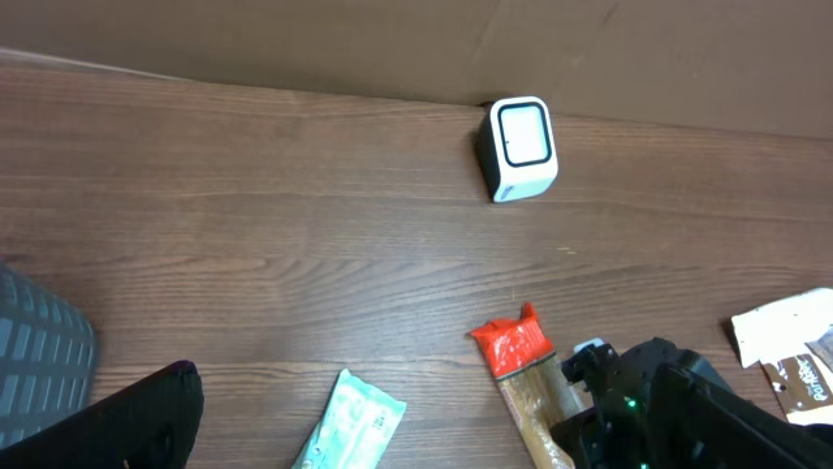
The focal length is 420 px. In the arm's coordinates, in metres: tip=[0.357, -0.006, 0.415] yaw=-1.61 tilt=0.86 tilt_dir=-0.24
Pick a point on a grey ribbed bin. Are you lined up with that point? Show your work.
Grey ribbed bin: pixel (47, 336)
Where the gripper would land if it went straight down: (335, 398)
Error right in the picture ≈ -0.241 m
Error up in the picture ≈ 0.044 m
Picture right, in the arm's axes = (cos(yaw), sin(yaw)) = (cos(-1.61), sin(-1.61)) = (-0.039, -0.999)
Picture up, in the arm's axes = (-sin(yaw), cos(yaw)) = (0.999, -0.039)
Move = error right * picture right + error up * picture up = -0.241 * (-0.039, -0.999) + 0.044 * (0.999, -0.039) = (0.053, 0.239) m
Goal = tip + move = (0.357, -0.006) + (0.053, 0.239) = (0.410, 0.233) m
Length of the move = sqrt(0.053^2 + 0.239^2) = 0.245 m
Lined up (within 0.02 m)? 0.245 >= 0.02, so no
